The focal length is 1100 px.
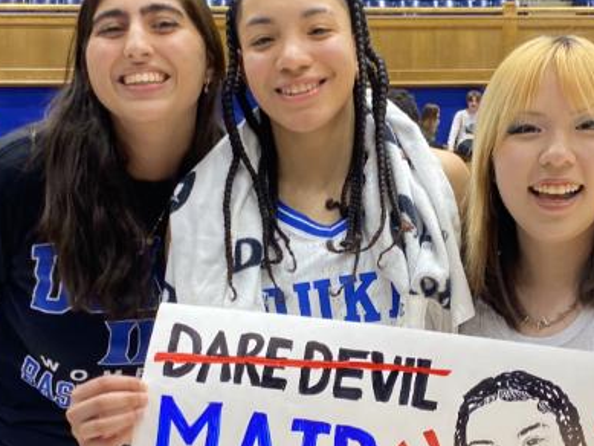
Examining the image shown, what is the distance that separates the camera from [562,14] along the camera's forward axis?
11924mm

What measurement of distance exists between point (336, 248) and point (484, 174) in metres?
0.23

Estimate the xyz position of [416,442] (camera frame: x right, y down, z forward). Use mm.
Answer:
(158, 290, 1445)

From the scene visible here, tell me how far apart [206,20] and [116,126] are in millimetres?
213

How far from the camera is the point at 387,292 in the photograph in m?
1.51

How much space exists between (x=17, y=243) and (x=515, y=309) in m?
0.73

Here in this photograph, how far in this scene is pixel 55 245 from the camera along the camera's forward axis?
160 cm

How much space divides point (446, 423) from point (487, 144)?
15.1 inches

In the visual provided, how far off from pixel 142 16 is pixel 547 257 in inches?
26.8

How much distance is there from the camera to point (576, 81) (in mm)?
1432

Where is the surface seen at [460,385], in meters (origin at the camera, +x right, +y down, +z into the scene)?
(0.22, 0.21, 1.44)

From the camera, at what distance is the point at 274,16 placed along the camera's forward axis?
4.96 ft

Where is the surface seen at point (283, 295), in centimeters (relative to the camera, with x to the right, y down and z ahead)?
(-2, 10, 152)

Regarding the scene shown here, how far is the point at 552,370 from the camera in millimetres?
1423

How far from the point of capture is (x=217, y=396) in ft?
4.83

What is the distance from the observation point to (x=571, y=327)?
4.85 ft

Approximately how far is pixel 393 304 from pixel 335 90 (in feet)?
1.01

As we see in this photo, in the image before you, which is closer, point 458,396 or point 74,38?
point 458,396

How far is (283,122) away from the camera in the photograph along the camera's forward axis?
154 centimetres
